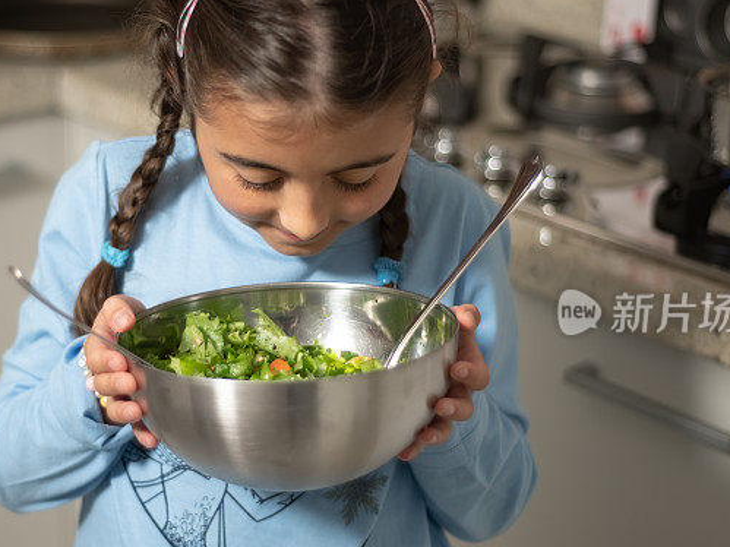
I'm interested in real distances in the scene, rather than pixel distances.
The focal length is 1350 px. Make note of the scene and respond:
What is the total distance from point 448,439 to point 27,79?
2.94 ft

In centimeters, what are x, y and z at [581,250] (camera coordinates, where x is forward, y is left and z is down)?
(122, -19, -2)

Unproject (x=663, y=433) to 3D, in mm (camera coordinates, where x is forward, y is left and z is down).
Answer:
(1198, -262, 141)

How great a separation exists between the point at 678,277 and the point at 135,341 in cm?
54

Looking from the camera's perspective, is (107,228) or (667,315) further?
(667,315)

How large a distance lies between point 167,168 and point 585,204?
20.0 inches

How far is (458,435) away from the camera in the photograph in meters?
0.86

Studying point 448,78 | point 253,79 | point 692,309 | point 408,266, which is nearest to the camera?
point 253,79

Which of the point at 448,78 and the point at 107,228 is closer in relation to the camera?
the point at 107,228

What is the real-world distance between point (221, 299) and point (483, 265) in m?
0.20

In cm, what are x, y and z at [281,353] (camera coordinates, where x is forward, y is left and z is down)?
(85, 5, 5)

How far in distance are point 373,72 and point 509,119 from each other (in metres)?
0.89

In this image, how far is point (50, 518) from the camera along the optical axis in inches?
69.0

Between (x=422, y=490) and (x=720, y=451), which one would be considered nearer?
(x=422, y=490)

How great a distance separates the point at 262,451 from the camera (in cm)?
73

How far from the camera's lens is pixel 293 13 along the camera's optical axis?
2.56ft

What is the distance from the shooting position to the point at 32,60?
1.63m

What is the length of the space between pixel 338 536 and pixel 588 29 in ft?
3.21

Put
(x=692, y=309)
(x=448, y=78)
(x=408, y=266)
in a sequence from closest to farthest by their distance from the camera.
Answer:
(x=408, y=266) → (x=692, y=309) → (x=448, y=78)

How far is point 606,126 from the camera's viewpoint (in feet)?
4.98

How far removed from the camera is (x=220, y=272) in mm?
931

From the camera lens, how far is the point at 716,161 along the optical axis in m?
1.27

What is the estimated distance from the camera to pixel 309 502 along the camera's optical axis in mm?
918
